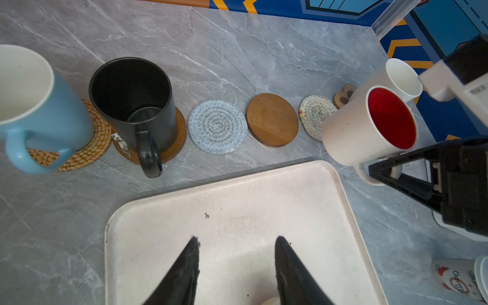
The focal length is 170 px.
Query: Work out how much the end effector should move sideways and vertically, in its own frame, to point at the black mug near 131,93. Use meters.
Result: Left 0.146 m; up 0.046 m.
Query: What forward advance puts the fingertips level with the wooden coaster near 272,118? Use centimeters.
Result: Approx. 26.5 cm.
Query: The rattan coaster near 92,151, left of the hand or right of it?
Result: Left.
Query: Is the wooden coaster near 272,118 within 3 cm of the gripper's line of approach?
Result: No.
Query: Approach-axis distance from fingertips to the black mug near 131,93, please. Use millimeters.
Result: Approx. 187 mm.
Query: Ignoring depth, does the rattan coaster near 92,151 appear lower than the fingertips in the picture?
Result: No.
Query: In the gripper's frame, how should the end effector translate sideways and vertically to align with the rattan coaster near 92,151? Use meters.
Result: Left 0.210 m; down 0.027 m.
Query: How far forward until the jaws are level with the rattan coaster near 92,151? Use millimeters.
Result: Approx. 163 mm.
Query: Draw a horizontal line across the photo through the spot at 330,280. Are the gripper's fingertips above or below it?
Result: Above.
